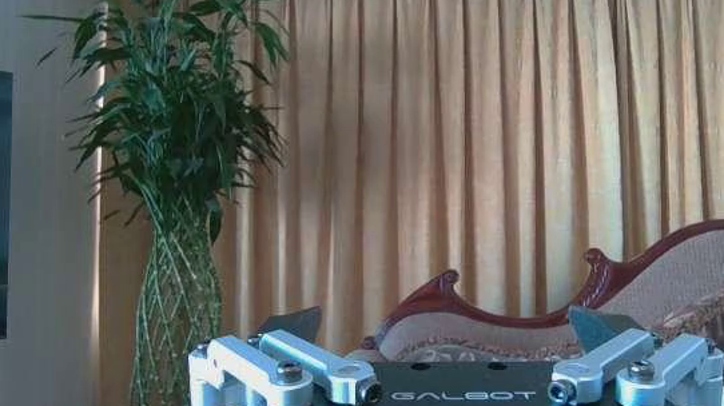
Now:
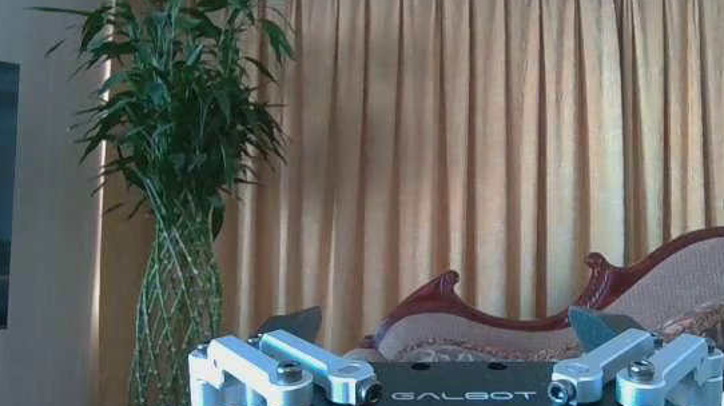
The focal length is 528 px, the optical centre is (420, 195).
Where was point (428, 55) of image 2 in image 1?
[422, 54]
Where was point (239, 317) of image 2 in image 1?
[239, 320]
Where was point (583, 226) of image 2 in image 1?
[581, 222]
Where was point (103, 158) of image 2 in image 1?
[99, 165]
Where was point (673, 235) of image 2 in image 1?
[672, 229]
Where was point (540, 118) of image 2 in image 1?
[536, 115]
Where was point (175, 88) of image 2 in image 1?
[170, 93]
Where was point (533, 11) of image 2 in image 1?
[527, 7]
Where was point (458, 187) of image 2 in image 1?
[456, 186]
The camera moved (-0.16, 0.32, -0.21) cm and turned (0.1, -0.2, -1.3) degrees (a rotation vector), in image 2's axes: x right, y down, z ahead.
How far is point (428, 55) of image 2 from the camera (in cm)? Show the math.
In image 1: (422, 54)
Lens distortion: small
Corrected for the turn = (422, 54) rotated by (-0.1, 0.2, 1.3) degrees = (427, 55)
Shift in x = 427 − 428 = -1 px, too small to triangulate
Depth by eye ≈ 265.1 cm
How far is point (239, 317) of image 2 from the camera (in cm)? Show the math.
In image 1: (239, 320)
Lens distortion: small
Corrected for the turn = (239, 320) rotated by (-0.1, 0.2, 1.3) degrees = (238, 317)
Shift in x = 238 − 239 = -1 px, too small to triangulate
Depth by eye ≈ 261.5 cm
